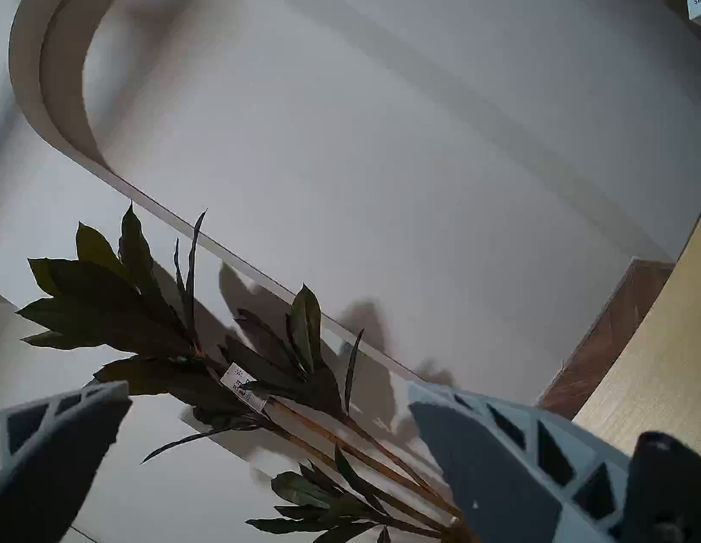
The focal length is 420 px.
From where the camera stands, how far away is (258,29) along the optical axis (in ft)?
4.144

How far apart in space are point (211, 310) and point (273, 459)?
50.4 cm

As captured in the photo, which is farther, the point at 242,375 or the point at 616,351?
the point at 616,351

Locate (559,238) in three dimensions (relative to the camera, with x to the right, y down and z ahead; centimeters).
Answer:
(72.1, -11.4, 147.8)

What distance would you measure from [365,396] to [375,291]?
35.1 cm

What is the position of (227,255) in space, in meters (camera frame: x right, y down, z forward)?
(-0.369, -0.049, 1.238)

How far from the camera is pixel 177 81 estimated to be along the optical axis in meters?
1.250

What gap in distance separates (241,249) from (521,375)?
1.081 meters

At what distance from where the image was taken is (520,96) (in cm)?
122.7

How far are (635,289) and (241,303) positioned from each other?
131.1 cm

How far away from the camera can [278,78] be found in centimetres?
129.2

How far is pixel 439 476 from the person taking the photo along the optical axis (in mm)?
1319

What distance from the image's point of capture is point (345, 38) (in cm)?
129.8

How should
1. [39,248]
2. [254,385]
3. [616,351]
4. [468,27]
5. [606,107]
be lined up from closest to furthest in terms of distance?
[254,385]
[39,248]
[468,27]
[606,107]
[616,351]

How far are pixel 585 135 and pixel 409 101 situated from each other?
21.49 inches

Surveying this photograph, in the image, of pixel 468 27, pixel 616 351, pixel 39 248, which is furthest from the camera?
pixel 616 351

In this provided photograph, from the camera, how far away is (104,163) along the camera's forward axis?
1.250 metres

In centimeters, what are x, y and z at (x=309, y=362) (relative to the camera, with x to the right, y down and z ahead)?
(-10.3, 24.5, 111.5)

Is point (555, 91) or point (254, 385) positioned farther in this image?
point (555, 91)

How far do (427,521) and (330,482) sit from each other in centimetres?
33.8

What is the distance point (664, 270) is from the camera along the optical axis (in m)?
1.355

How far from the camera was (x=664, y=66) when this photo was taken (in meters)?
1.473
